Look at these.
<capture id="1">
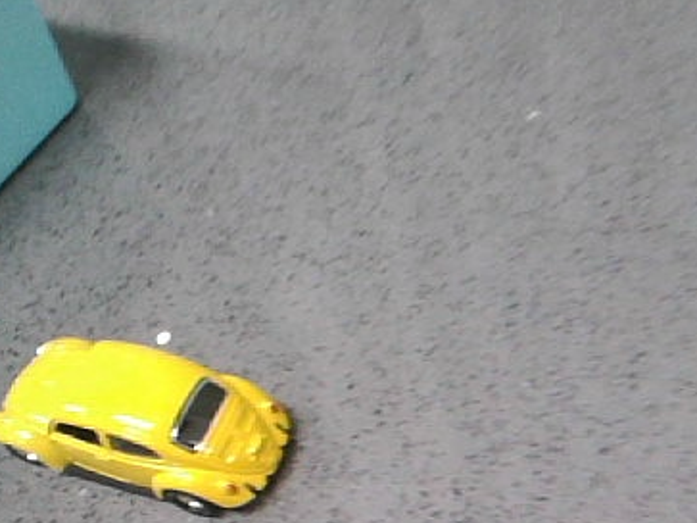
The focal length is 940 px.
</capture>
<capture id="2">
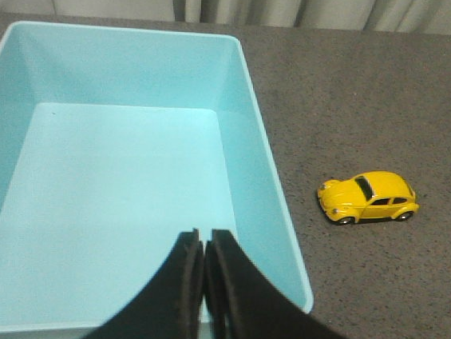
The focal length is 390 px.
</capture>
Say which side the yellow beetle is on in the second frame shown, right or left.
right
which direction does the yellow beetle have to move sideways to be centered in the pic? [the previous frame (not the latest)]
right
